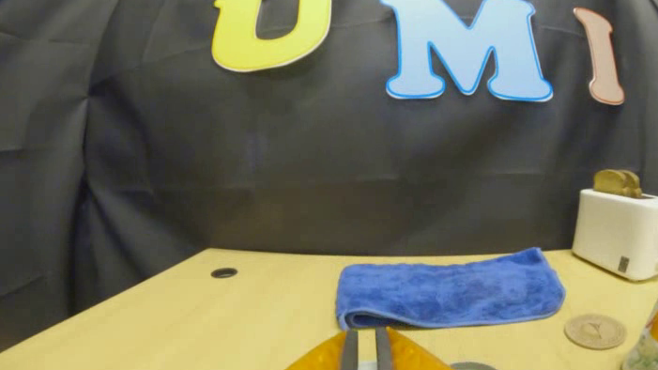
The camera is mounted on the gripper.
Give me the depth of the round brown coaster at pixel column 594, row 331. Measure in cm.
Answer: About 20.4 centimetres.
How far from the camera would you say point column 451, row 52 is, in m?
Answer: About 0.513 metres.
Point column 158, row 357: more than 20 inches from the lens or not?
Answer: No.
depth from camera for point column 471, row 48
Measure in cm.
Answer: About 50.1 centimetres.
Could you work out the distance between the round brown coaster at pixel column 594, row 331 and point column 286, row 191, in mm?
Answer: About 601 millimetres.
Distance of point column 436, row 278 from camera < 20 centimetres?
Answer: No.
